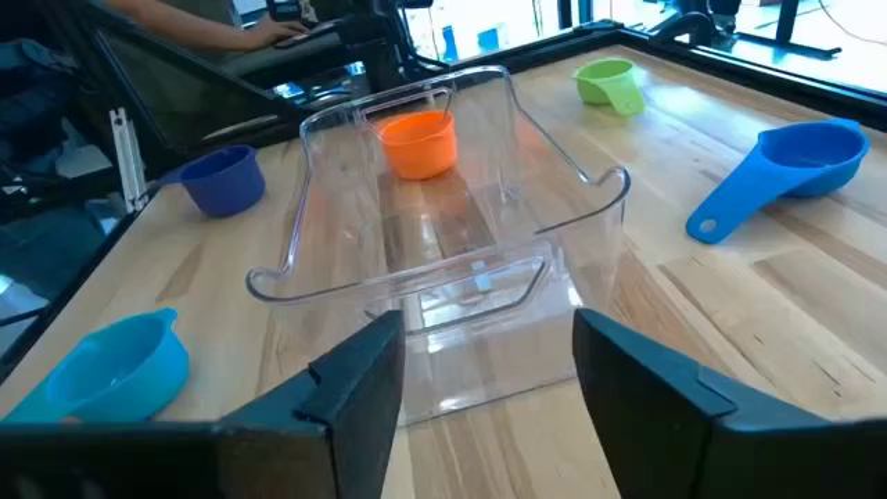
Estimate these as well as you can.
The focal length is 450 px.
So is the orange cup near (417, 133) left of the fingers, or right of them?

left

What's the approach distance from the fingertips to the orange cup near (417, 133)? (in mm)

402 mm

